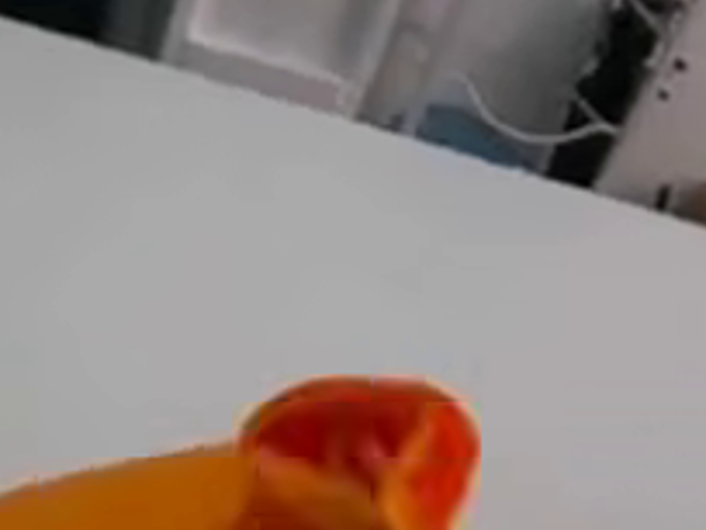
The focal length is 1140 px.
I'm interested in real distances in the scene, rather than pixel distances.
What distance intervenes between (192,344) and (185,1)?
119.6 cm

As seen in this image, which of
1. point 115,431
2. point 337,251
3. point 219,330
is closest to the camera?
point 115,431

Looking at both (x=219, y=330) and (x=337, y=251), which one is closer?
(x=219, y=330)

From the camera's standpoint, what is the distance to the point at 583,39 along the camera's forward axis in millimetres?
2058

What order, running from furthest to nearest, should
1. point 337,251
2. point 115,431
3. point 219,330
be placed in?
point 337,251, point 219,330, point 115,431

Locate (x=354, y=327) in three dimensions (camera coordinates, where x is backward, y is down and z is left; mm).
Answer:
(-467, 26, -1)

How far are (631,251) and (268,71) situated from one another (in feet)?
3.47

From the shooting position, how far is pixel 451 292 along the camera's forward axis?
518 millimetres

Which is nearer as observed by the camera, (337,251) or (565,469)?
(565,469)

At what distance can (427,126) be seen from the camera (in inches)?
75.70

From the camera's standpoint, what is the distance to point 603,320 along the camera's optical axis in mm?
554

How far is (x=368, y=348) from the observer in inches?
18.06

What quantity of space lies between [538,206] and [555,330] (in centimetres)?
12.9

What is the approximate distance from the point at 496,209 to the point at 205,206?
178mm

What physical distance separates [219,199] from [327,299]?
0.250 ft

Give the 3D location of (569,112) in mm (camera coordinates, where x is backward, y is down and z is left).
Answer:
(-2098, -277, -398)

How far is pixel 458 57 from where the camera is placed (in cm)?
204.2

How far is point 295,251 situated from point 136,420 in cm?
14.8

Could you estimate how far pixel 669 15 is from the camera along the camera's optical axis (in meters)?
1.90

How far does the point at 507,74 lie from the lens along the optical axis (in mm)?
2075

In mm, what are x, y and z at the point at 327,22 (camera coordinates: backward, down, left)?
(-1622, -338, 36)

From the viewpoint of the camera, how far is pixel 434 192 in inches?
23.65
